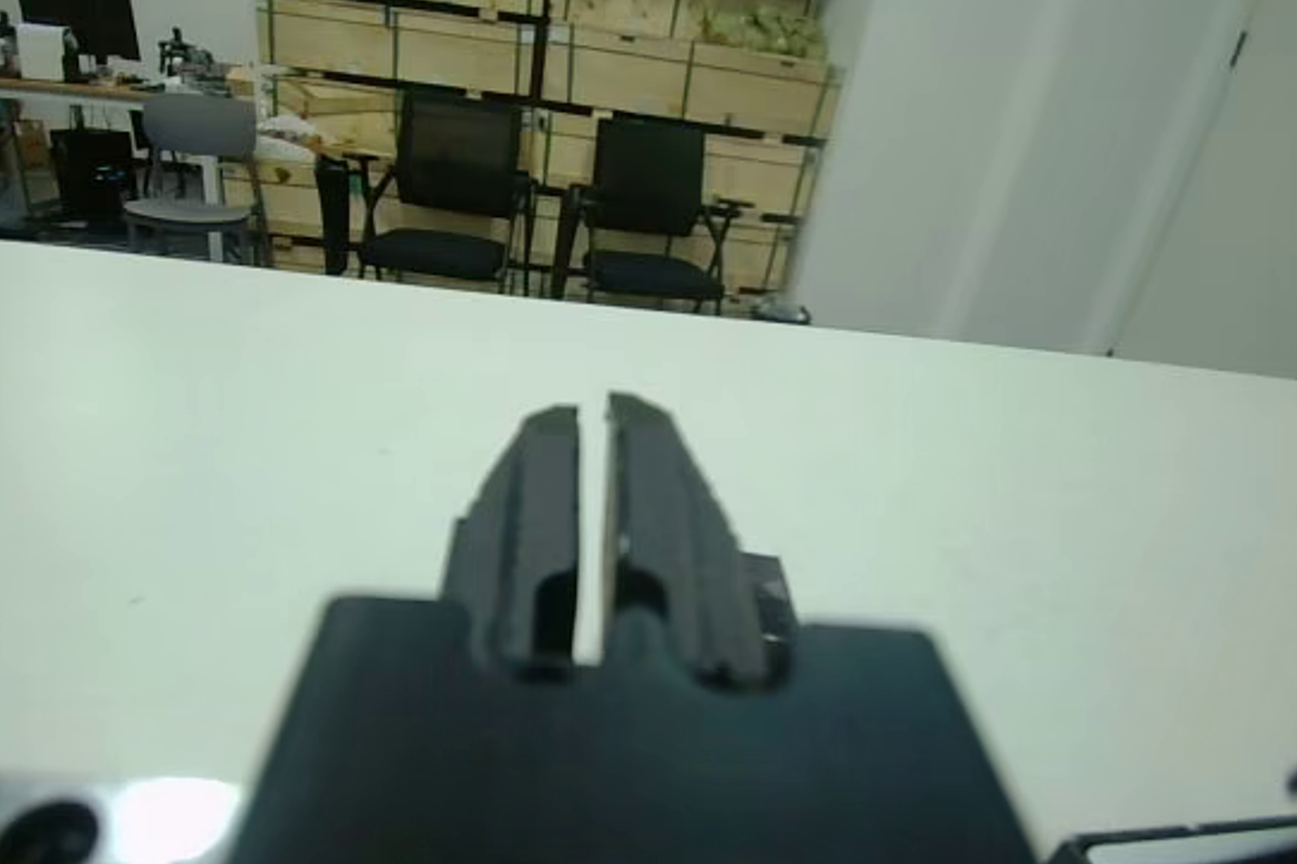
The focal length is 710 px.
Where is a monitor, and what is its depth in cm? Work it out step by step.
Pixel: (94, 10)
Opposite edges: (22, 12), (131, 21)
Size in pixels = √((131 - 22)² + (21 - 12)²) = 109 px
Actual size ≈ 46.1 cm
Distance from the camera = focal length · actual size / size in pixels = 710 · 46.1 / 109 = 300.3 cm
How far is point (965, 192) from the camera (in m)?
2.65
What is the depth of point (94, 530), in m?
0.26
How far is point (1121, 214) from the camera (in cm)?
258.8
